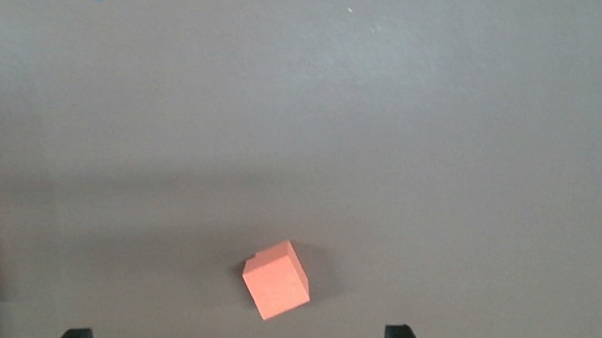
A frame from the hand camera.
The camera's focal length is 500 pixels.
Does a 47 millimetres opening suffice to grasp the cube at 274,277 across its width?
No.
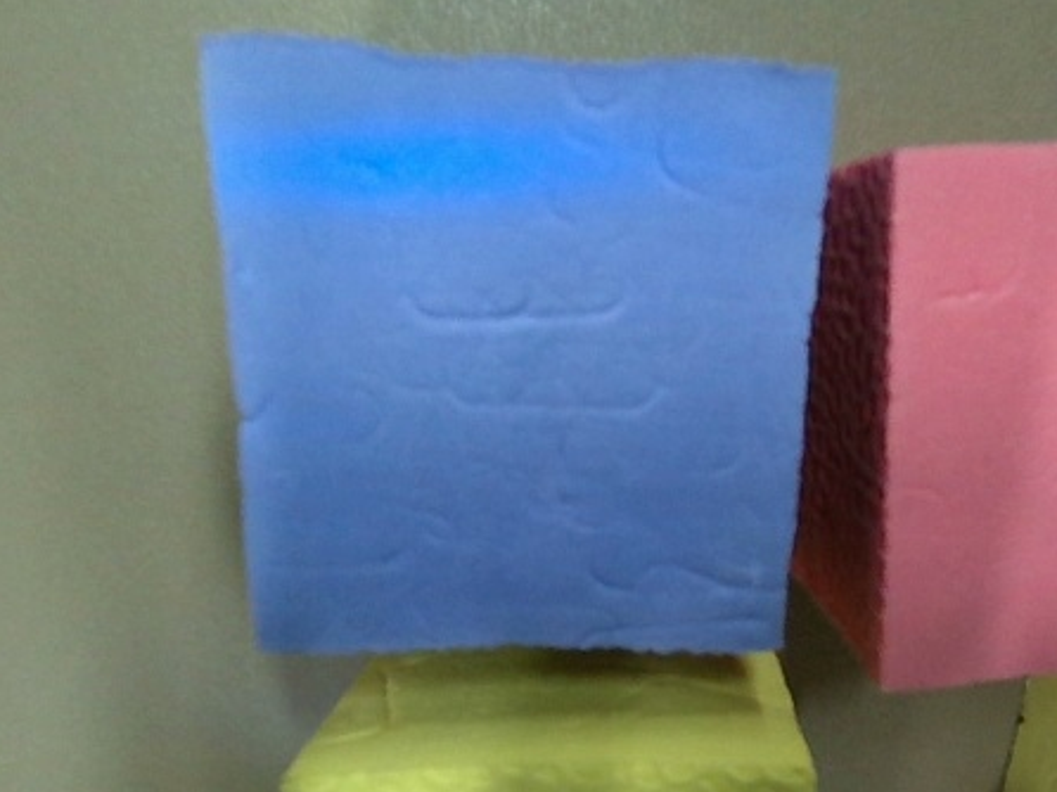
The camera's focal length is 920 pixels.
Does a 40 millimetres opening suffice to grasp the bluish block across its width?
No.
